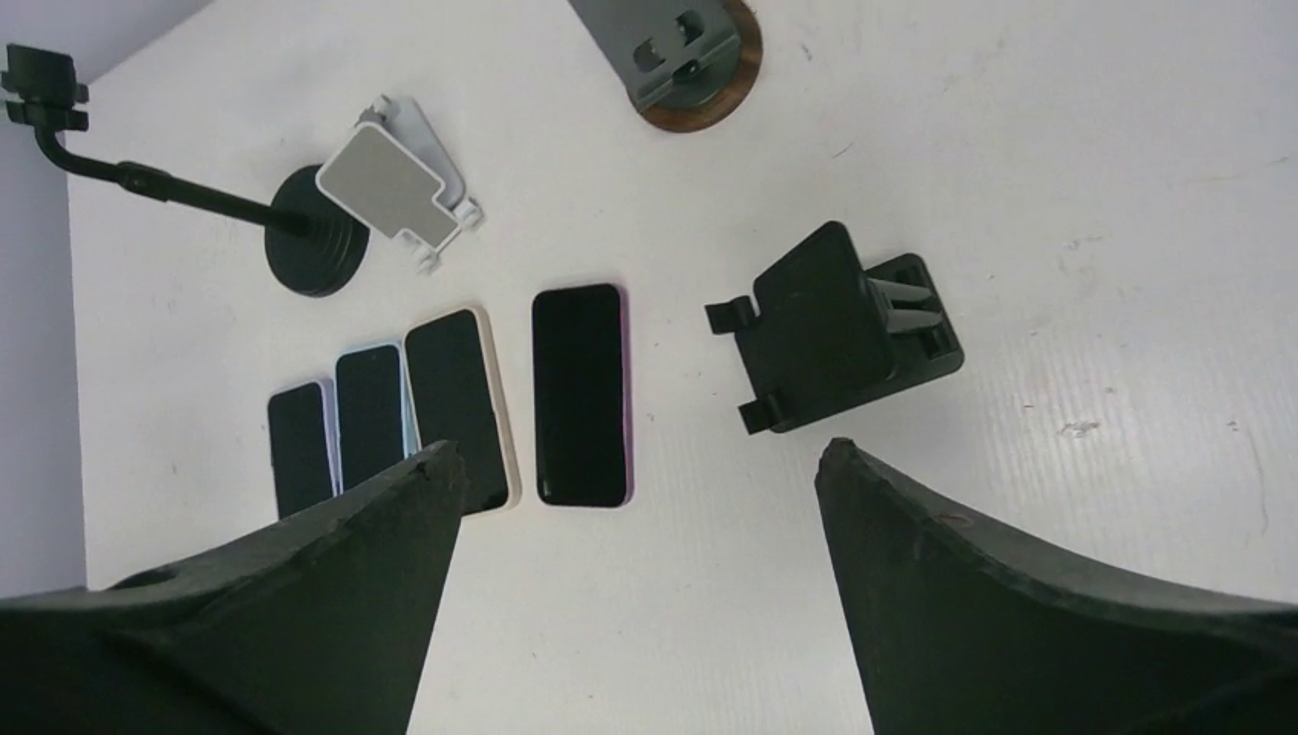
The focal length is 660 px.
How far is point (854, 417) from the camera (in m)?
0.38
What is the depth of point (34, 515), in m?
0.69
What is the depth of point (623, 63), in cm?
37.5
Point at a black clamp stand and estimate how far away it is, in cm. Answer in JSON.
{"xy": [845, 340], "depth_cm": 27.4}
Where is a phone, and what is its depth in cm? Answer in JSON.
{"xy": [583, 467], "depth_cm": 44.1}
